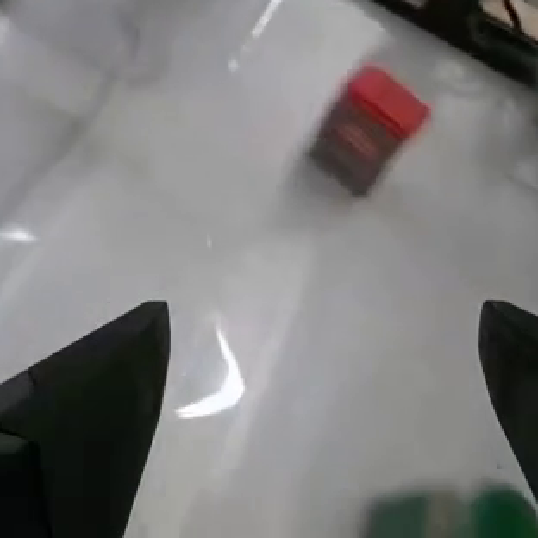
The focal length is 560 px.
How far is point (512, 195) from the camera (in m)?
0.533
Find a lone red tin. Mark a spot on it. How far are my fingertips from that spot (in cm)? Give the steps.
Where the fingertips would meet: pixel (331, 330), depth ≈ 11.0 cm
Lone red tin: pixel (371, 123), depth ≈ 41.6 cm
Forward = object depth - fingertip depth = 41.6 - 11.0 = 30.6 cm
Right of the fingertips ≈ 5.8 cm
Down from the fingertips ≈ -10.1 cm
Distance = √(forward² + right² + down²) = √(30.6² + 5.8² + (-10.1)²) = 32.7 cm
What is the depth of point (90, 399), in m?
0.070
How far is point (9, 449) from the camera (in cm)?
5.5
